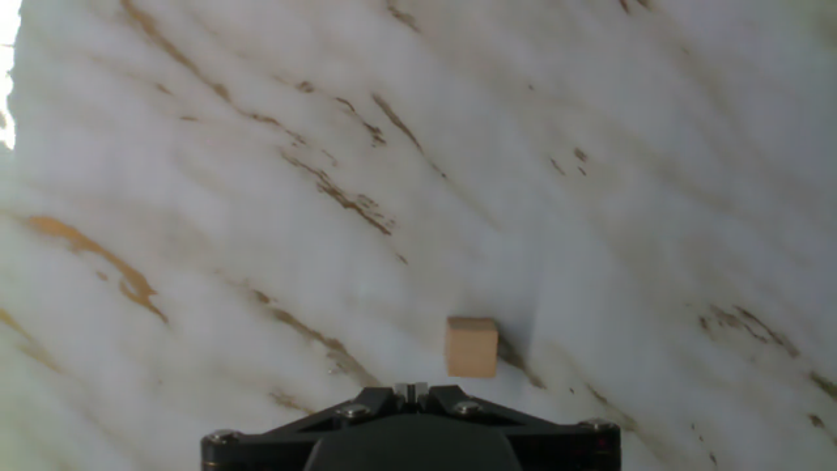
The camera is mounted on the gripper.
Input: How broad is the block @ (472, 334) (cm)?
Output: approximately 3.0 centimeters
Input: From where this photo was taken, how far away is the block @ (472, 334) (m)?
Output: approximately 0.363 meters
